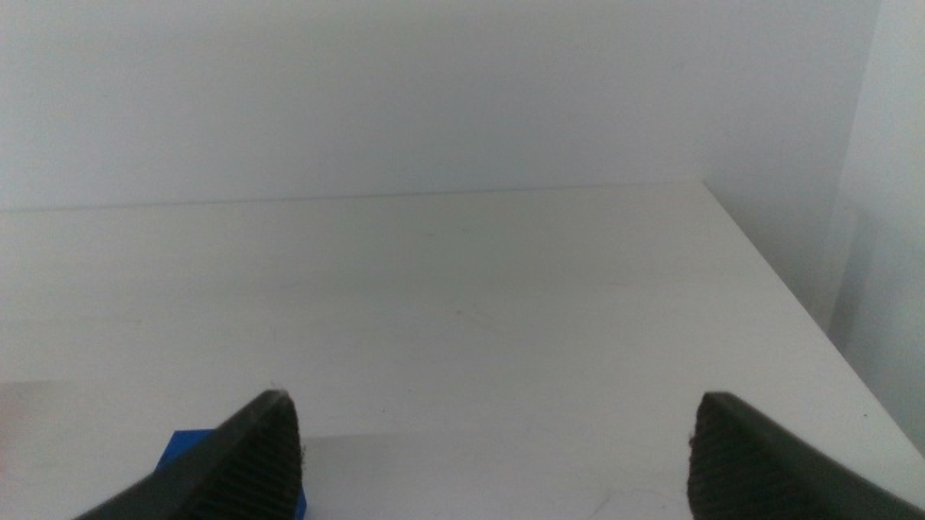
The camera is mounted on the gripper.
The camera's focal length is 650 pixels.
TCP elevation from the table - 7in.
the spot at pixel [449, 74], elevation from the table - 5in.
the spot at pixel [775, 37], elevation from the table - 6in.
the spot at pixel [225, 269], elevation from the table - 0in.
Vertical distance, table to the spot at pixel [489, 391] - 0in.
